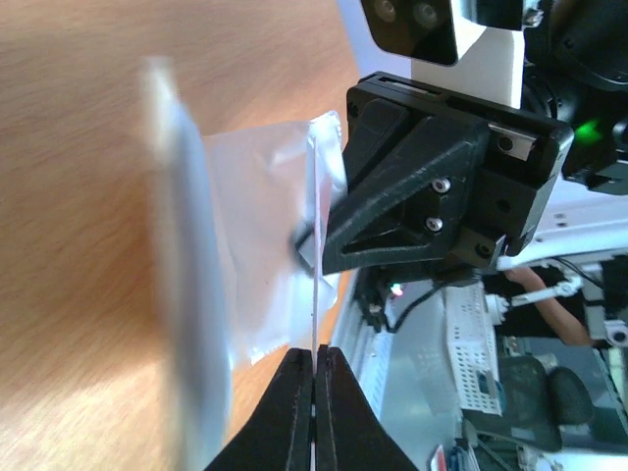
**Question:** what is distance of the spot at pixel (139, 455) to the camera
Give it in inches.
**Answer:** 6.7 in.

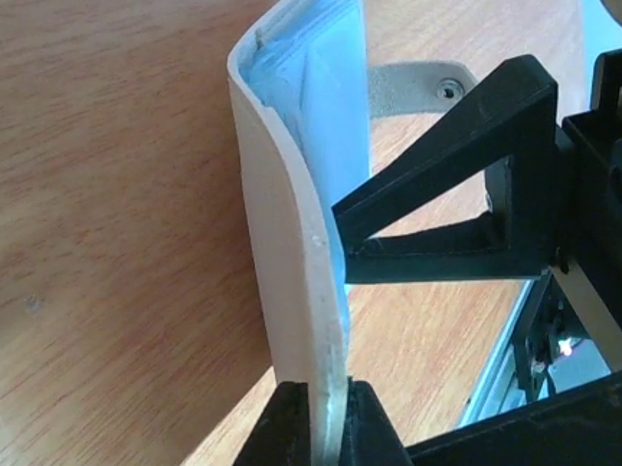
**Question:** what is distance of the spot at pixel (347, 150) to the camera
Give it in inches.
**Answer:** 6.9 in.

